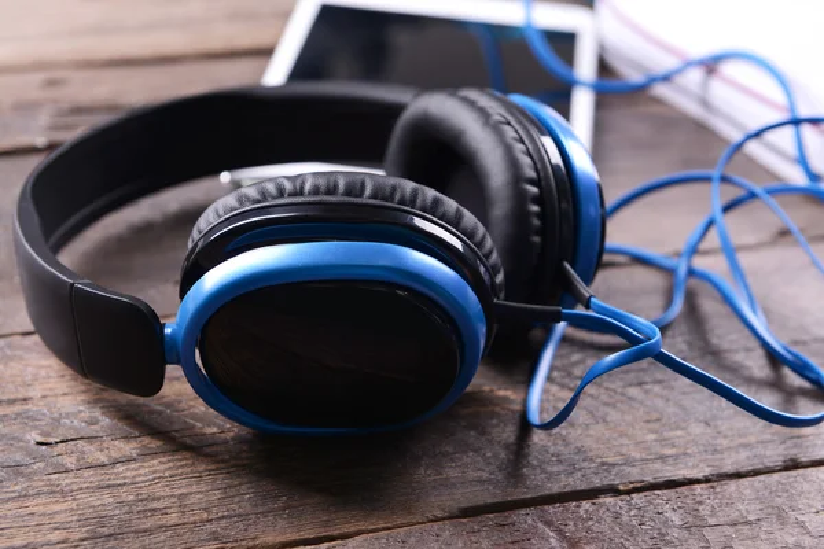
Question: Tell me the actual length of the blue ear cup rim near column 322, row 269.
Answer: 8.1 centimetres

Question: If you measured the blue headphones near column 320, row 247 with a tape, what would you get along its longest side?
Answer: 16.3 centimetres

Question: Quick one: depth of the blue headphones near column 320, row 247?
Answer: 34.1 centimetres

Question: I'd like the distance from the camera to the black ear cushion near column 356, row 191.
Answer: 34.8 centimetres

